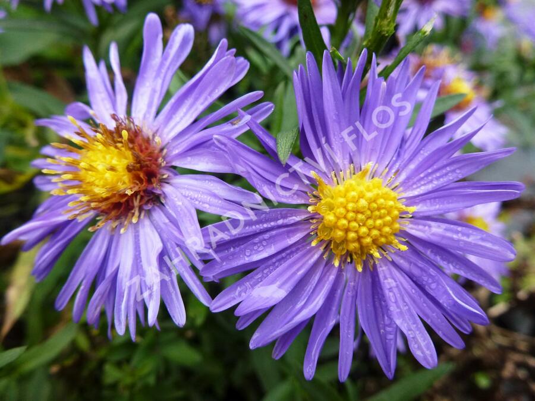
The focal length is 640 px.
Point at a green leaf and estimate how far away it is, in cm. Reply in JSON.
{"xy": [409, 47], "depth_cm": 6.9}
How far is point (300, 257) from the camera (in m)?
0.07
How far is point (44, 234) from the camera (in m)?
0.08
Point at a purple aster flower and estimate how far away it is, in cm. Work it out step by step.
Pixel: (360, 223)
Endpoints: (305, 375), (419, 70)
Size in the image = √((419 − 305)² + (375 − 70)²) = 326 px
True size ≈ 3.7 cm
Depth = focal length × true size ÷ size in the image = 640 × 3.7 ÷ 326 = 7.3 cm
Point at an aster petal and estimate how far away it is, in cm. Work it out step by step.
Pixel: (453, 170)
Endpoints: (404, 189), (513, 148)
Size in the image = √((513 − 404)² + (189 − 148)²) = 116 px
True size ≈ 1.3 cm
Depth = focal length × true size ÷ size in the image = 640 × 1.3 ÷ 116 = 7.2 cm
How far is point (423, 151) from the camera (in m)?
0.07
